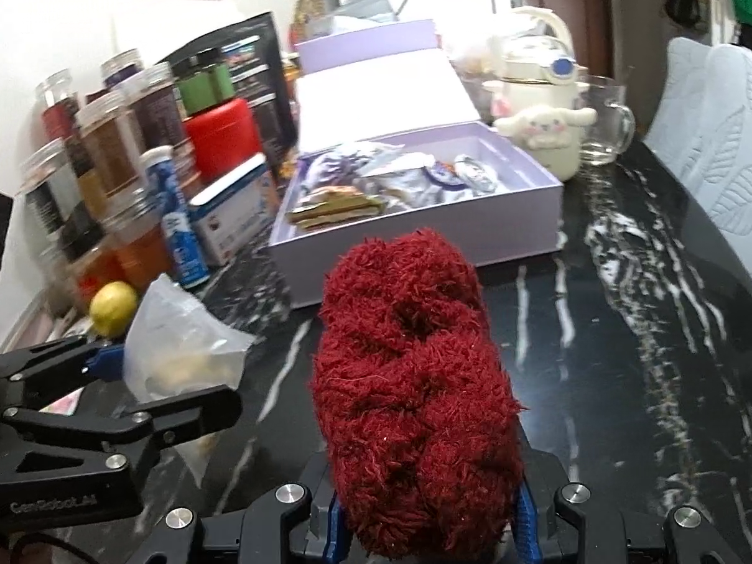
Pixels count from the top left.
[request] Quick check: width of the fuzzy red yarn roll? (Unit: cm)
[reply] 4.2
[request] The box near (231, 209) — depth? (Unit: cm)
[reply] 36.0
[request] how far is the box near (231, 209) from the white character kettle near (539, 88) in real life
(Unit: cm)
[reply] 34.0
[request] Which is at a greater distance from the camera, the fuzzy red yarn roll or the white character kettle near (539, 88)?
[reply] white character kettle
